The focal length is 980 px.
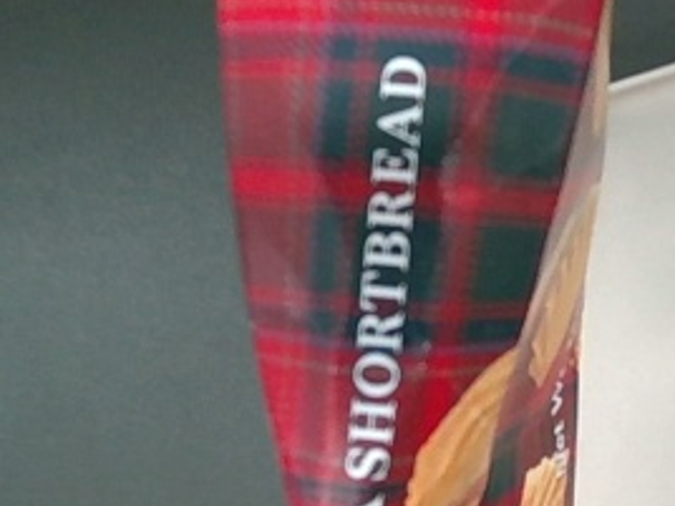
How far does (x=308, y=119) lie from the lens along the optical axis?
9.4cm

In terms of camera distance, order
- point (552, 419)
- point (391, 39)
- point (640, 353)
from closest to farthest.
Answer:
point (391, 39) → point (552, 419) → point (640, 353)

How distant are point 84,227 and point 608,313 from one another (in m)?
0.203

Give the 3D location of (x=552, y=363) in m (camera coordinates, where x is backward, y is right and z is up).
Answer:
(-0.148, 0.033, -0.017)

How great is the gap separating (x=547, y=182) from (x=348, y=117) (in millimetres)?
20

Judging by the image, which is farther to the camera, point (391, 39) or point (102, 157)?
point (102, 157)

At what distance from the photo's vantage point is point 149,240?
15.28 inches

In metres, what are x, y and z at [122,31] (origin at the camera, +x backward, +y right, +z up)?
(-0.385, -0.078, 0.082)

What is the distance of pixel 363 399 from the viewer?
0.309ft

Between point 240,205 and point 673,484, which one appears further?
point 673,484

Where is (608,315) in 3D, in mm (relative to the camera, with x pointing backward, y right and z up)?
(-374, 107, -25)

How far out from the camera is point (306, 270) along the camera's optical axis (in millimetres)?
95

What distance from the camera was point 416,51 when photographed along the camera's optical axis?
92 millimetres

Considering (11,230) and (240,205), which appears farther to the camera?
(11,230)

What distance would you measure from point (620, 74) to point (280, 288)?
0.305m

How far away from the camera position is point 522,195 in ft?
0.307

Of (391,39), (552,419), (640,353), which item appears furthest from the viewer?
(640,353)

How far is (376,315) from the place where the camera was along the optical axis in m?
0.093

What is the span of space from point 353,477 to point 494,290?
0.074 feet

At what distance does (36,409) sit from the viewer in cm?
39.5

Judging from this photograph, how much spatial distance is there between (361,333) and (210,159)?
0.298 m

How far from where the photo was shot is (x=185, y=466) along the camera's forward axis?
1.285 ft
